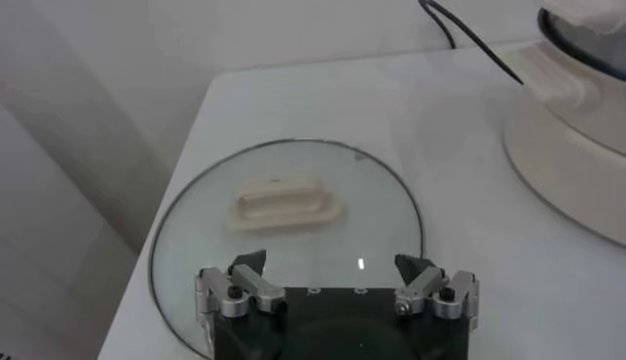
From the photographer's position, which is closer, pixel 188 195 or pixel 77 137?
pixel 188 195

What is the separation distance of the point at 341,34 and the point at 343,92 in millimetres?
127

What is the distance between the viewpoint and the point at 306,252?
0.318 meters

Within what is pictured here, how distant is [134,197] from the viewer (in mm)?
815

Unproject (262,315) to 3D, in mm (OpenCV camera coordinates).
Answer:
(-24, 62, 149)

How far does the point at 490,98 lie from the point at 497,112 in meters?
0.034

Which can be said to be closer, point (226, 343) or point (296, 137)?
point (226, 343)

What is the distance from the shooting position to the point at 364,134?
44.3cm

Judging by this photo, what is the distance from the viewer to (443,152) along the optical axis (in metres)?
0.404

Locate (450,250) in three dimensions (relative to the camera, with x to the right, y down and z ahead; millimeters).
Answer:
(132, 67, 311)

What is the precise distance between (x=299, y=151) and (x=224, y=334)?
296 mm

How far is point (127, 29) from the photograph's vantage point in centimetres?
54.4

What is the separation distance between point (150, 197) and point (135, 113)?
0.811ft

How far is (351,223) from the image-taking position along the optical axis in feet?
1.101

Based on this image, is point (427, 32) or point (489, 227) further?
point (427, 32)

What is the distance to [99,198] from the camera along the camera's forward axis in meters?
0.813

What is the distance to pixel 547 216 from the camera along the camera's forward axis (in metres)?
0.325

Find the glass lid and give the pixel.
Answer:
(294,235)
